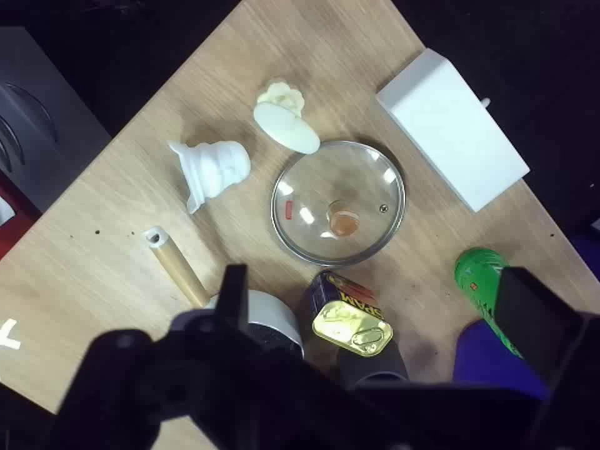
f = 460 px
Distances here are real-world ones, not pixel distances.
distance from point (350, 146) to point (204, 233) is roughly 21.2 cm
The estimated depth of point (442, 195) from the camera is 58.1 cm.
Relative to the camera, point (350, 146) sits at a depth of 53.7 cm.
Looking at point (279, 47) and point (55, 43), what sits nearer the lens is point (279, 47).
Point (248, 42) lies at roughly 49.1 cm from the camera.
A string stretched from point (55, 43) to point (279, 47) would measure 92.3 cm.
The distance between the lens and point (280, 338) is 66.3 cm.
From the lens, point (204, 233) is about 58.1 cm away.
